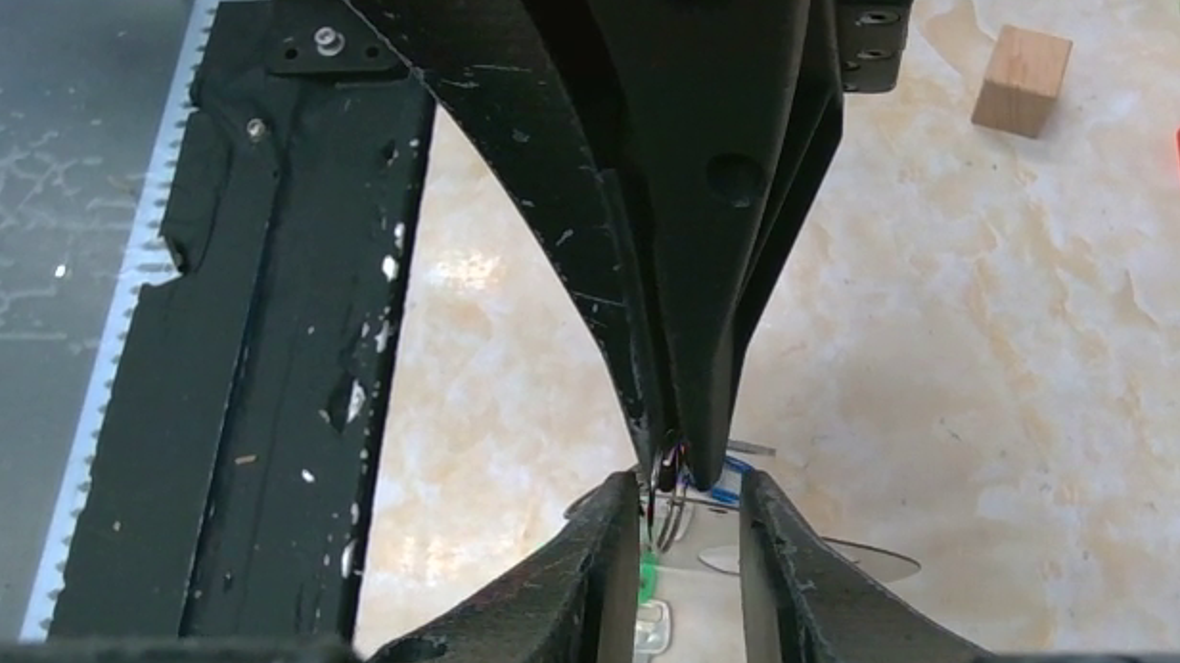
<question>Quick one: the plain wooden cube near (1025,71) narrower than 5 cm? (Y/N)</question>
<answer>Y.</answer>
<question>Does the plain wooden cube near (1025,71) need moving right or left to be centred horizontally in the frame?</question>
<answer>left</answer>
